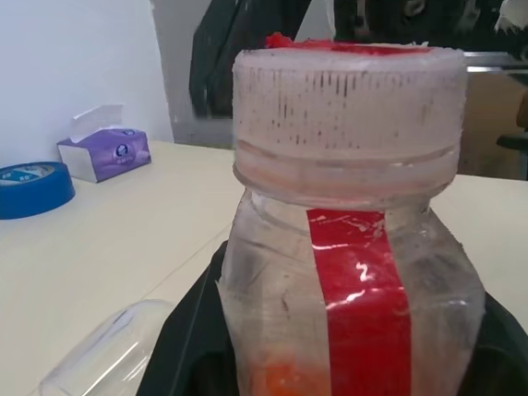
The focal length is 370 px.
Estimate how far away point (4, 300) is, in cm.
34.9
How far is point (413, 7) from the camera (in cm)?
12.3
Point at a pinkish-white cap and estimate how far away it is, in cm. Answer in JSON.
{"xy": [360, 129], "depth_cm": 5.6}
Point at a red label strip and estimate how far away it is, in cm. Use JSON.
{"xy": [366, 300], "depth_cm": 5.6}
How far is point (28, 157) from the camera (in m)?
0.619
